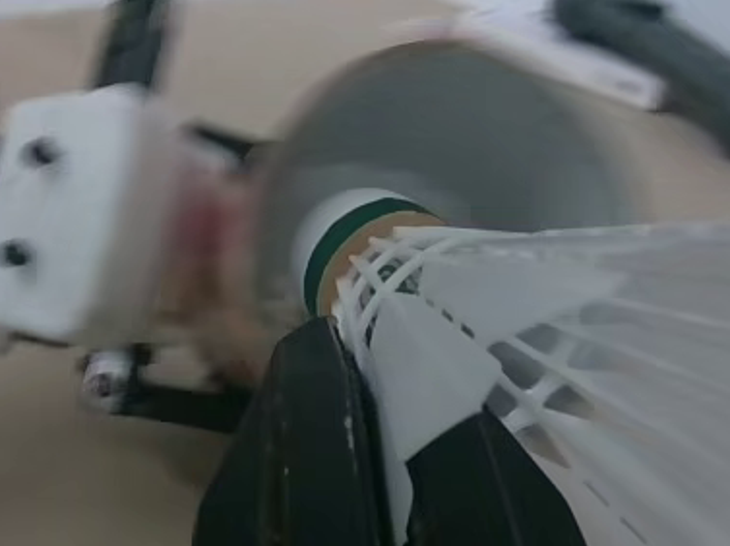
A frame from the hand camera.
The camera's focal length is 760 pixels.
- camera to the shuttlecock located at column 574, row 328 distance pls
- The z-distance from the camera to the shuttlecock located at column 574, row 328 is 10.7 centimeters.
- camera to the spot at column 84, row 213 distance pls
- The z-distance from the camera to the spot at column 84, row 213 is 13.4 centimeters.
- camera to the spot at column 585, row 57 distance pls
- The z-distance from the camera to the spot at column 585, row 57 is 60.4 centimeters.
- camera to the spot at column 140, row 390 distance pls
- The z-distance from the camera to the spot at column 140, row 390 is 18.2 centimeters.
